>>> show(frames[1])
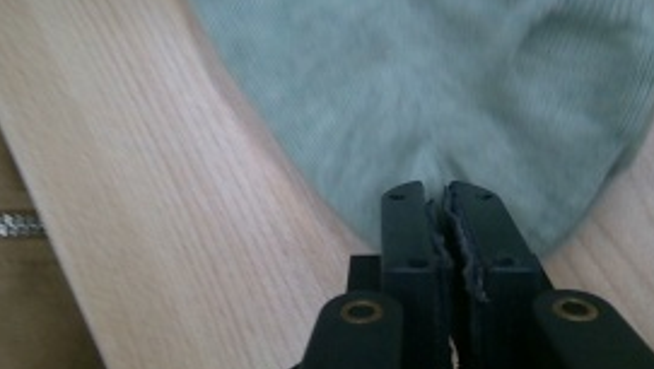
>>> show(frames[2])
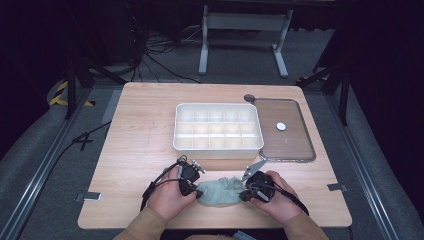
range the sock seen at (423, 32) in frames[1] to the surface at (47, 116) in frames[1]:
10.2 centimetres
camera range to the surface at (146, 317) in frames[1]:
13.2 centimetres
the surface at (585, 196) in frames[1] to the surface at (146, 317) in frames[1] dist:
10.4 centimetres
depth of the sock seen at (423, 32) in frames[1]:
11.0 centimetres
